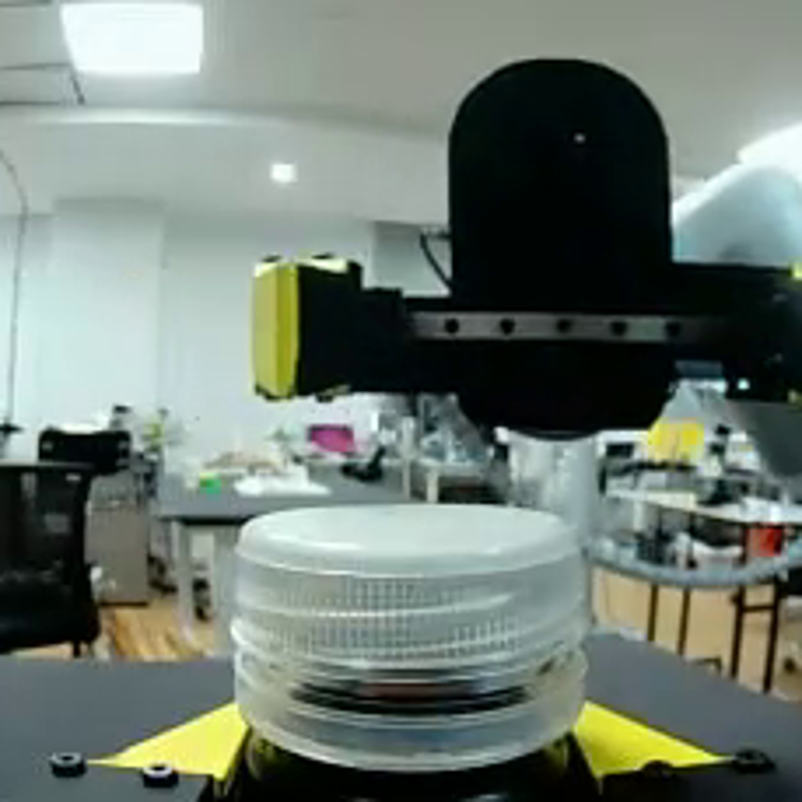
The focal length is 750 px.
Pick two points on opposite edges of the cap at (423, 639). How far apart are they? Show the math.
Actual size: about 4.3 cm
Edge pixels: (232, 639), (586, 639)
Size in pixels = 586 - 232 = 354 px
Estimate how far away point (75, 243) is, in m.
3.84
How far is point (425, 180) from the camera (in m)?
3.78
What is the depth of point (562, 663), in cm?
8.4
